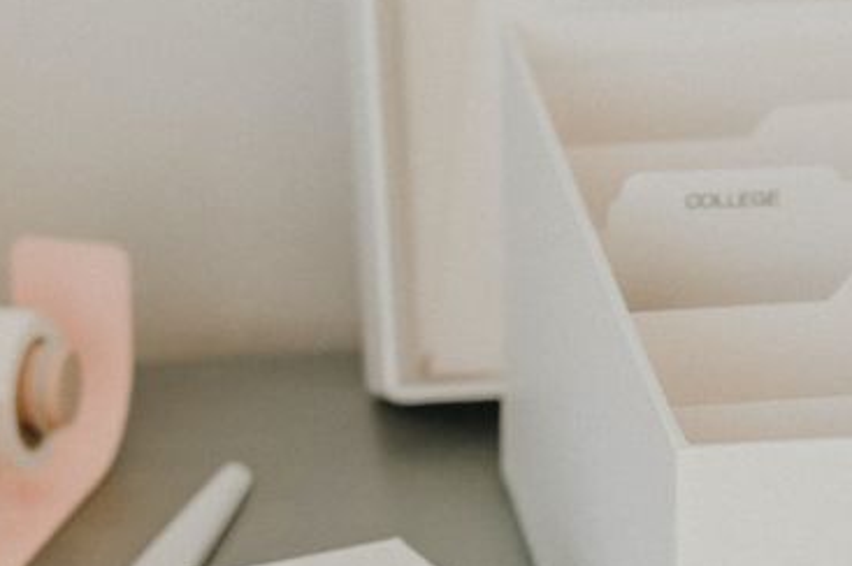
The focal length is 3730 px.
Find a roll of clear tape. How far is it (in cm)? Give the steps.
Location: (5, 379)
Endpoints: (8, 309), (8, 462)
Apparent span = 462 - 309 = 153 px
Real span ≈ 4.1 cm
Depth = focal length * real span / apparent span = 3730 * 4.1 / 153 = 100.0 cm
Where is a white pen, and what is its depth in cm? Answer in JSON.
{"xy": [189, 532], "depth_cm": 99.5}
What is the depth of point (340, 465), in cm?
105.7
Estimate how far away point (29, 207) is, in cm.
113.5
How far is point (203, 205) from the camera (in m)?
1.14
